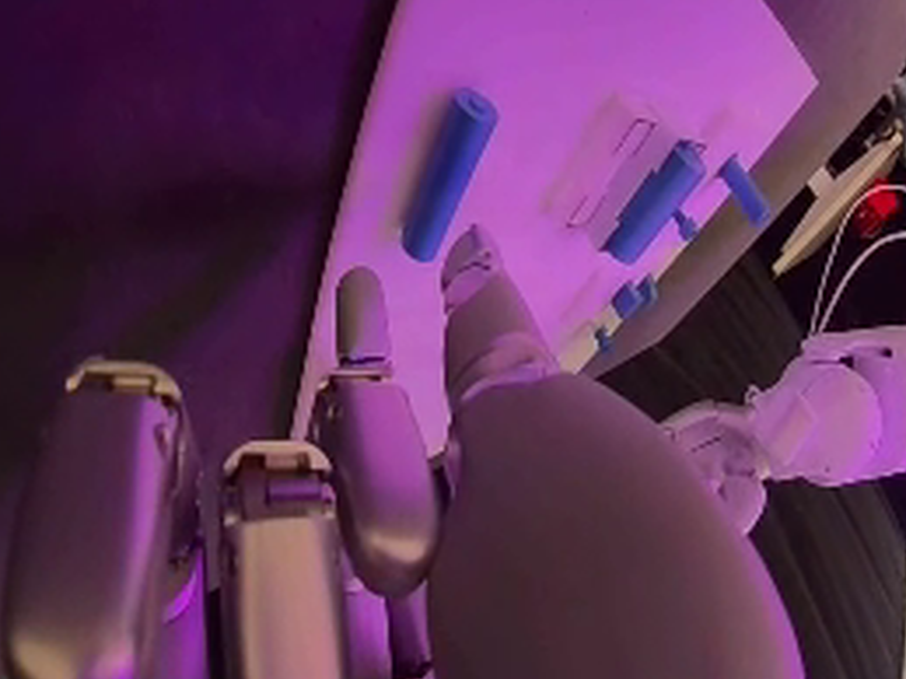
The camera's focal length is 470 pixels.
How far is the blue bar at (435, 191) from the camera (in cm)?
13.4
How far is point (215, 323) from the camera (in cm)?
14.7
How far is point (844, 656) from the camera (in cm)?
138.7
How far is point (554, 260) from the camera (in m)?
0.267
